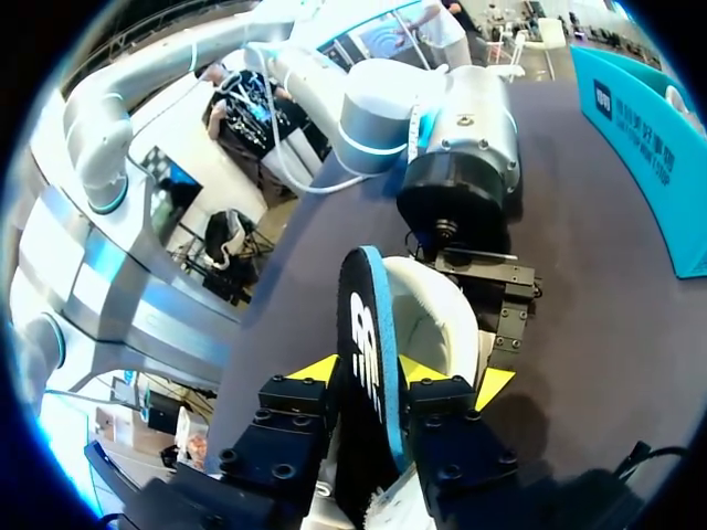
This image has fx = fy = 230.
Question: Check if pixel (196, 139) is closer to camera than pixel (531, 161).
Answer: no

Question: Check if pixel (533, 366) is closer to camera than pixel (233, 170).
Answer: yes

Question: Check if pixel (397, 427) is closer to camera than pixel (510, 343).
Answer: yes

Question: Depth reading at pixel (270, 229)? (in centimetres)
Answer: approximately 255.4 cm

